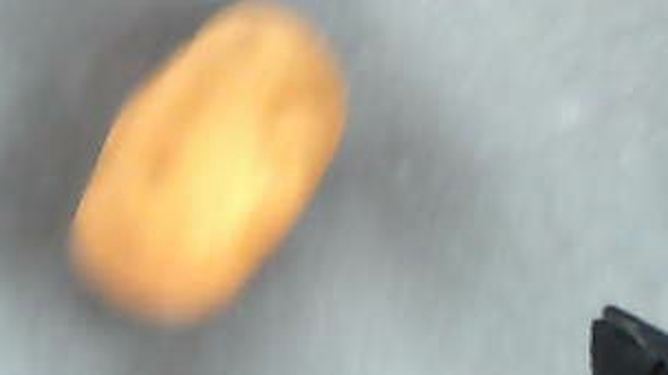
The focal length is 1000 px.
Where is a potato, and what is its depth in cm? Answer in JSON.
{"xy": [214, 159], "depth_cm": 27.6}
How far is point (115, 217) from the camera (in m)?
0.279
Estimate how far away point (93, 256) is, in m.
0.289
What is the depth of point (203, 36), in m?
0.301
